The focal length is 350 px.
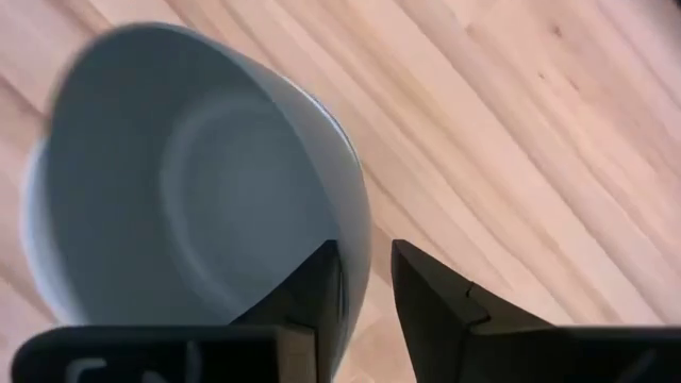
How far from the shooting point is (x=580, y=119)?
24.8 cm

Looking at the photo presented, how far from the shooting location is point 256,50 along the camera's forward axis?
25.6cm

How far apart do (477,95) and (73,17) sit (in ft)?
1.014

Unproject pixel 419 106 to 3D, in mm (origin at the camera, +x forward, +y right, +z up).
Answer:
(254, 59, 64)

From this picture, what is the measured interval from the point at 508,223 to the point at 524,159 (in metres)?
0.050

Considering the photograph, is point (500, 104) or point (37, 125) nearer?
point (500, 104)

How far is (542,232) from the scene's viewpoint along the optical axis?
0.261 m

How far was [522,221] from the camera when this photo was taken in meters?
0.261

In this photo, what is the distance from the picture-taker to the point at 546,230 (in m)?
0.261

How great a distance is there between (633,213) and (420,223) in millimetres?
157

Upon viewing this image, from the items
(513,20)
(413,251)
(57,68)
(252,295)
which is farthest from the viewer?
(57,68)

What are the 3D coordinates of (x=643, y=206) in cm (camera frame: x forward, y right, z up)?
(25.4, 22.6, -1.0)

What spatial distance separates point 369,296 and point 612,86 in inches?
9.23

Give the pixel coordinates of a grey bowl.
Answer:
[202,182]

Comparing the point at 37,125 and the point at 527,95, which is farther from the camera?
the point at 37,125

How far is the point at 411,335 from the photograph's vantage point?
0.089 m

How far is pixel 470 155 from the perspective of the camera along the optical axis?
10.09 inches

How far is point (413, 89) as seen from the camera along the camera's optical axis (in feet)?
0.828
